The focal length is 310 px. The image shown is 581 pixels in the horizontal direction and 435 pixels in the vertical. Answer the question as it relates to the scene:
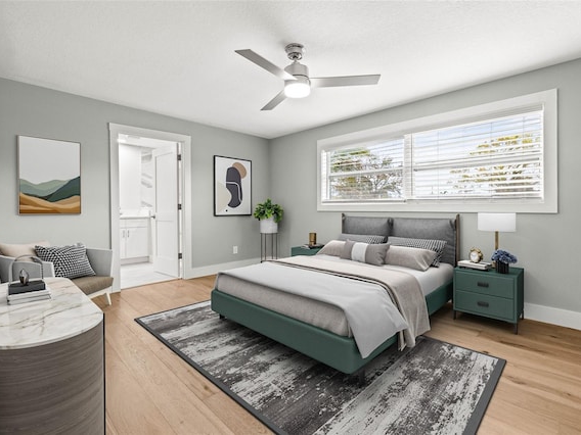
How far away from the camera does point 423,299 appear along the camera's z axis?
2752 millimetres

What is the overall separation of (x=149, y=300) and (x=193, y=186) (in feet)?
6.40

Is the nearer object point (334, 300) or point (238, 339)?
point (334, 300)

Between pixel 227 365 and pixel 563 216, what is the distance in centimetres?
340

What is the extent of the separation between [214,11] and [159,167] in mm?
3923

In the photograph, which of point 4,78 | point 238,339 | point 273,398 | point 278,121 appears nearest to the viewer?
point 273,398

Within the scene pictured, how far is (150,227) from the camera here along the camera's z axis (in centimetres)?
682

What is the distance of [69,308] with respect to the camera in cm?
157

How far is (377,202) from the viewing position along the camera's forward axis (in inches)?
176

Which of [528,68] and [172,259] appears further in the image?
[172,259]

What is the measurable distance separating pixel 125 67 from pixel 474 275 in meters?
4.08

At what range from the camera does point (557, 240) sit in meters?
2.95

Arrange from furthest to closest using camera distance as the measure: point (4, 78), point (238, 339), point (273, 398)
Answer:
1. point (4, 78)
2. point (238, 339)
3. point (273, 398)

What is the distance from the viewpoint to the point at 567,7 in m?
2.10

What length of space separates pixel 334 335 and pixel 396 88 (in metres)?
2.91

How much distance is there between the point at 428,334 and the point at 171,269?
13.7ft

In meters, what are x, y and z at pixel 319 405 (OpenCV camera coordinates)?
(0.18, 1.14, 1.85)

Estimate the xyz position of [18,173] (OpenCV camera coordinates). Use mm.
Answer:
(-3007, -494, 3514)

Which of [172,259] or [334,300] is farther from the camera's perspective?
[172,259]

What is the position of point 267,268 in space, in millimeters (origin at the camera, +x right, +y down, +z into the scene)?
(-235, 529, 3219)

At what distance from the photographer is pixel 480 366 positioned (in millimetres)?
2258

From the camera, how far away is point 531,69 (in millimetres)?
3058

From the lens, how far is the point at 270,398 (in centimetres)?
193
